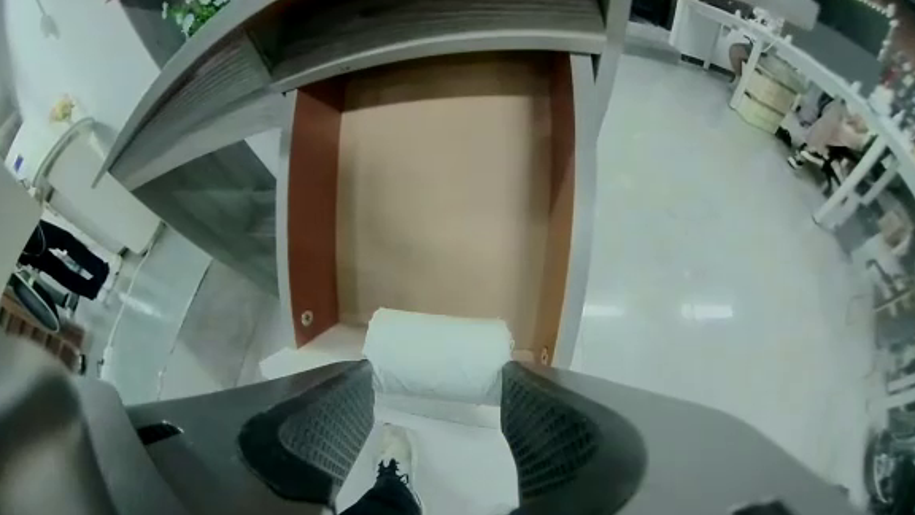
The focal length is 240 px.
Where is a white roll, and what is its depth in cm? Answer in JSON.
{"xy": [434, 355], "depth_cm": 7.9}
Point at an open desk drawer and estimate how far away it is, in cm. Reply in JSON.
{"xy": [448, 189], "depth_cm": 17.0}
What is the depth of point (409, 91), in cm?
16.8
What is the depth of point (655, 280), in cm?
51.2
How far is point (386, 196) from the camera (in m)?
0.182
